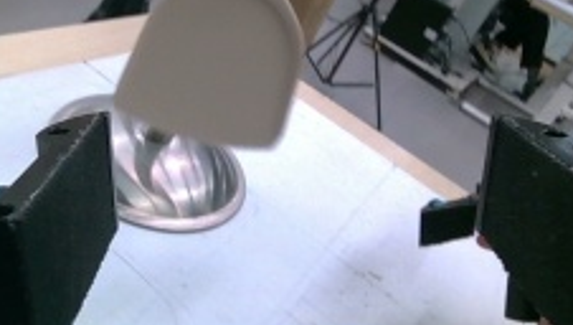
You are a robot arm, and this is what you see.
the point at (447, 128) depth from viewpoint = 2.66 m.
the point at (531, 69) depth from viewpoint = 3.55 m.
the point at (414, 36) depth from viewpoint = 3.03 m.
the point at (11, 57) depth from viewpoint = 0.42 m.
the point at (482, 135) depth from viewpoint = 2.80 m.
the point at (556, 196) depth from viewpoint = 0.09 m.
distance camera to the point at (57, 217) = 0.07 m.
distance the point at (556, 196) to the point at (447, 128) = 2.68 m.
